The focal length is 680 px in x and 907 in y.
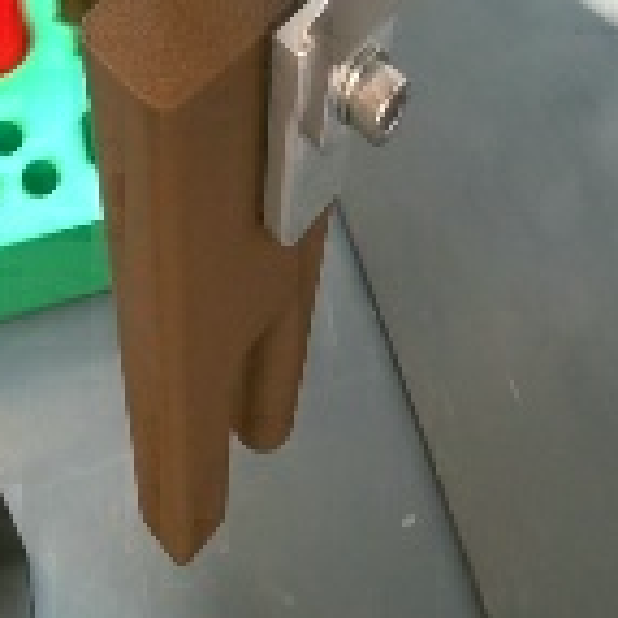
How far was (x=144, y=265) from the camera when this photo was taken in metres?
0.137

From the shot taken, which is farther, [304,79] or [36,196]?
[36,196]

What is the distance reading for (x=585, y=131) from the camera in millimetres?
342

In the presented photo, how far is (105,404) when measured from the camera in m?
0.354

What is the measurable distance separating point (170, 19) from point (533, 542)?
0.270m

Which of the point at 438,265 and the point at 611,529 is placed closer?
the point at 611,529

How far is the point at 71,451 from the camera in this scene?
340 mm

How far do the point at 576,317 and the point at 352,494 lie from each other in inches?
4.95

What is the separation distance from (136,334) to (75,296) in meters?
0.239

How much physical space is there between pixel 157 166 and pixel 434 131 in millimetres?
297

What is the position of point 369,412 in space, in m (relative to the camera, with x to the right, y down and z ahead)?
(0.032, 0.042, 0.379)

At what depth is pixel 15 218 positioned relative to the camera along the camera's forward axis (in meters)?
0.334

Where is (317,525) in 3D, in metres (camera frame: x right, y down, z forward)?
(0.003, 0.082, 0.347)

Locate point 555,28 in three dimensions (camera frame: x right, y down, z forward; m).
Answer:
(0.124, -0.108, 0.359)

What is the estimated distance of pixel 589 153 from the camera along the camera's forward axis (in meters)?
0.339

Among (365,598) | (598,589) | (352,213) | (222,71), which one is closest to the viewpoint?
(222,71)

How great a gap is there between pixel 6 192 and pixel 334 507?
8.37 inches

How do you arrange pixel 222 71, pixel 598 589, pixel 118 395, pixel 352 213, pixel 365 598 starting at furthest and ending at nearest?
pixel 352 213 → pixel 118 395 → pixel 365 598 → pixel 598 589 → pixel 222 71

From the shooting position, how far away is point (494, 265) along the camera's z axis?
36.0 centimetres

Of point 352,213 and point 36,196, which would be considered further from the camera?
point 352,213

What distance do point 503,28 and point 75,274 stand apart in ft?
0.835

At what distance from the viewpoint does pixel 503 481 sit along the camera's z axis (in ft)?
1.117

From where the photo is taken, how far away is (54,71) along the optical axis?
0.381m
